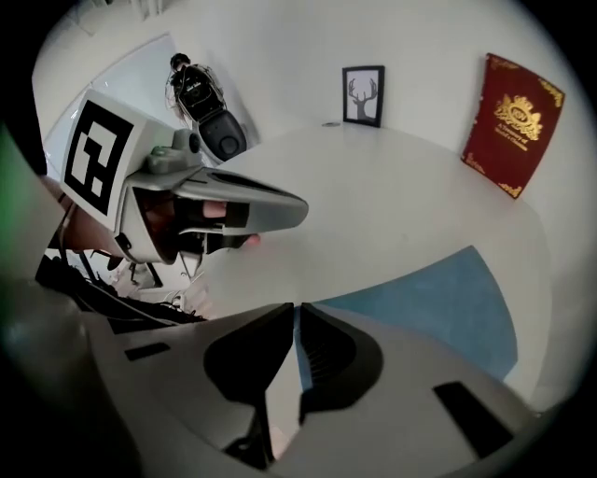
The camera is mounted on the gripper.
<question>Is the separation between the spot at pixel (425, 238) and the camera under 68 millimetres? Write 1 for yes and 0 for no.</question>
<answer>0</answer>
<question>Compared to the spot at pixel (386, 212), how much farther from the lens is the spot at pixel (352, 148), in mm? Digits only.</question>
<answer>118</answer>
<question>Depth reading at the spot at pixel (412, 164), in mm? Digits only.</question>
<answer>212</answer>
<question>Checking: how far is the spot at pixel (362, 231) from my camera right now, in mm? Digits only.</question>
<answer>153</answer>
